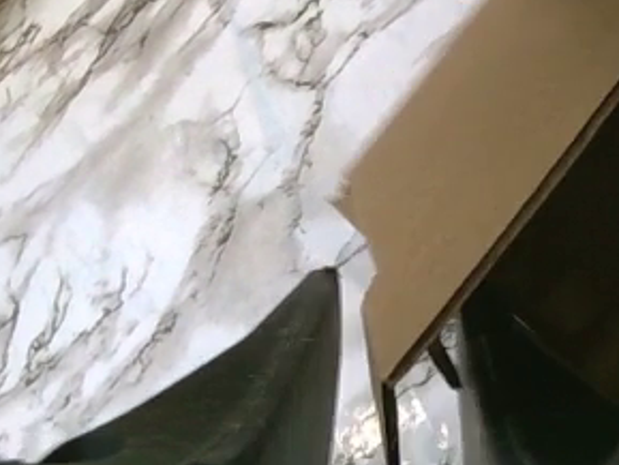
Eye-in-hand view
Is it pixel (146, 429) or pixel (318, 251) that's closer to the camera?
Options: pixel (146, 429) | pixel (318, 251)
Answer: pixel (146, 429)
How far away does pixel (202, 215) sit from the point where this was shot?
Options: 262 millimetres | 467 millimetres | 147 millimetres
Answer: 262 millimetres
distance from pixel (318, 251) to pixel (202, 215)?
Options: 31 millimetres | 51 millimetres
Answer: 51 millimetres
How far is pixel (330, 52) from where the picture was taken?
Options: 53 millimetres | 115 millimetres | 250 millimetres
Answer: 250 millimetres
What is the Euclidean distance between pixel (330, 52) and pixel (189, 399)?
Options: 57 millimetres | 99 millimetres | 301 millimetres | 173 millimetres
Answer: 173 millimetres
